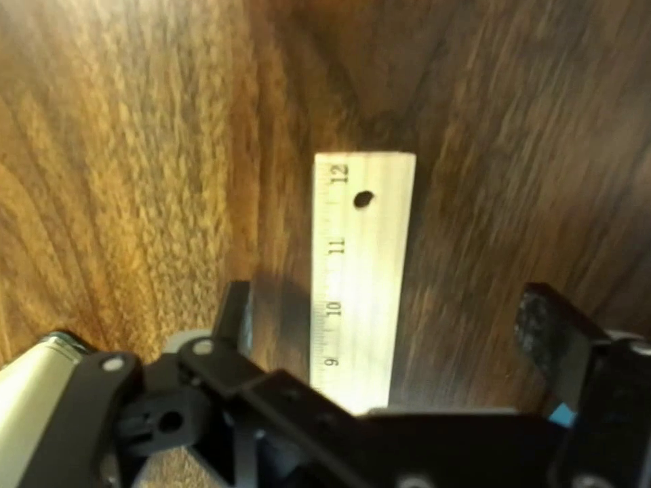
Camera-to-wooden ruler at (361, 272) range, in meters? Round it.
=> about 0.17 m
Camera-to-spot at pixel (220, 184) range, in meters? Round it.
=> about 0.16 m
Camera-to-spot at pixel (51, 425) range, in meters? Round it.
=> about 0.09 m
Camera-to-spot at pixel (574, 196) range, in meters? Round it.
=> about 0.17 m
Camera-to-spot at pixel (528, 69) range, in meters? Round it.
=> about 0.15 m
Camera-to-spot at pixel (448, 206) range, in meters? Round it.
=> about 0.17 m
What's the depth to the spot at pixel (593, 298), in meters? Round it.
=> about 0.19 m
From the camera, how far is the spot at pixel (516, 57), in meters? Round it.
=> about 0.15 m
